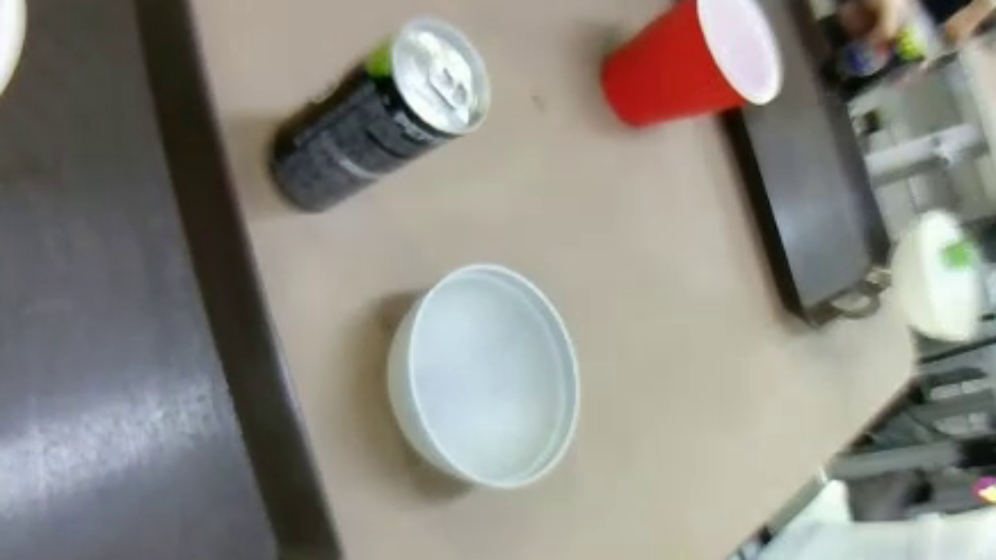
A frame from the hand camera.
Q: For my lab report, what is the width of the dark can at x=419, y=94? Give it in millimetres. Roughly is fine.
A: 47
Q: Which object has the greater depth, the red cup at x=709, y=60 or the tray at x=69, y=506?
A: red cup
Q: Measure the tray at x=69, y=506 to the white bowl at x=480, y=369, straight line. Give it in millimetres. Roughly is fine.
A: 238
